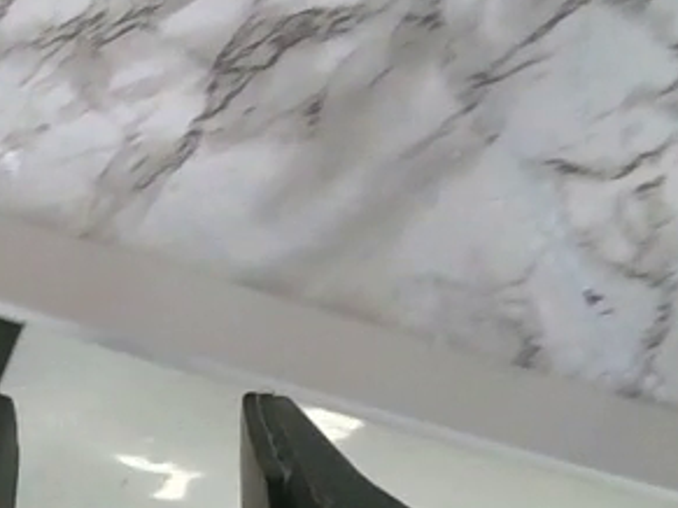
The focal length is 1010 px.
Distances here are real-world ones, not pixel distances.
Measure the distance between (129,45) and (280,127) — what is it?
0.139 feet

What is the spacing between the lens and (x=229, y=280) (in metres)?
0.257

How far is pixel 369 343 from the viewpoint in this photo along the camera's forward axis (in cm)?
23.6

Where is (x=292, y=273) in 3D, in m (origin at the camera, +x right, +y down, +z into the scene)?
(-0.013, 0.005, 0.259)

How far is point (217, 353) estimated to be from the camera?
0.188m

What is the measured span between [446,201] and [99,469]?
11.4 cm

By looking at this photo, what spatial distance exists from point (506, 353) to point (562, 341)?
0.014 meters

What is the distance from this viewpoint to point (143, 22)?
9.64 inches

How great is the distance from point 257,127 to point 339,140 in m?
0.020

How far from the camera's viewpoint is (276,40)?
24.9 cm

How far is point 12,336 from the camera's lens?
0.821ft

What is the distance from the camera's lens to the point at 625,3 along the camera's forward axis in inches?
10.08

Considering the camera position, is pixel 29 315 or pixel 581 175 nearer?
pixel 29 315

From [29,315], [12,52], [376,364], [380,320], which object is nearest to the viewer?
[29,315]

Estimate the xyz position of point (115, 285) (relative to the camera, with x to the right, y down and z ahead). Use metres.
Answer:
(-0.049, 0.007, 0.213)

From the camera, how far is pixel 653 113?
0.261 m

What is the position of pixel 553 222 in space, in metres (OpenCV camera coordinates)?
(0.052, -0.008, 0.263)

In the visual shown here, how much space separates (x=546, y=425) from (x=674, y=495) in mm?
30

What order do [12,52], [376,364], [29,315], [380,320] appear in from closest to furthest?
[29,315] < [376,364] < [12,52] < [380,320]

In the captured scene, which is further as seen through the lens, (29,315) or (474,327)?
(474,327)

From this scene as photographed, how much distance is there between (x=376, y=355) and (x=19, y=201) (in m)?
0.098

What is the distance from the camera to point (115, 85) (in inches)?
9.70

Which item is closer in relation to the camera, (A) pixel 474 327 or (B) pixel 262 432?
(B) pixel 262 432
